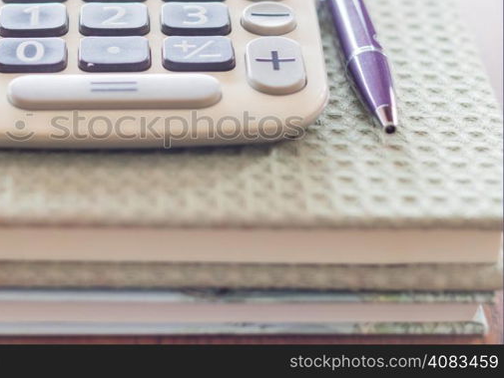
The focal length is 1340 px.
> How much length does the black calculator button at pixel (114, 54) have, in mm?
About 18 millimeters
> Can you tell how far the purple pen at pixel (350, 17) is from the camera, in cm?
About 36.2 centimeters
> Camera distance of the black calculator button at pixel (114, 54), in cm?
About 33.7 centimeters
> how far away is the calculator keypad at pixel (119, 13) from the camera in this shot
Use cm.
About 34.9 centimeters
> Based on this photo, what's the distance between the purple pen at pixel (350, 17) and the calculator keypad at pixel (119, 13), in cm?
About 6.4 centimeters
